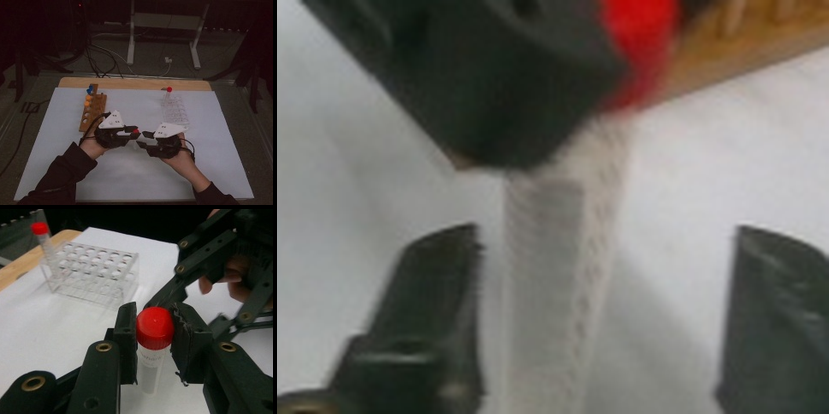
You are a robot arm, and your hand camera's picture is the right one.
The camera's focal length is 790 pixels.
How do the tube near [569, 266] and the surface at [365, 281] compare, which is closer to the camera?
the tube near [569, 266]
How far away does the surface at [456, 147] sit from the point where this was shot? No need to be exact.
3 in
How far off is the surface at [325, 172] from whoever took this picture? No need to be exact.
12 in
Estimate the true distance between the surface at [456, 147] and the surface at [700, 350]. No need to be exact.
7 in
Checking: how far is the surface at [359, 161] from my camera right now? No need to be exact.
12 in
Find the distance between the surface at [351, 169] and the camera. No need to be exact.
12 in
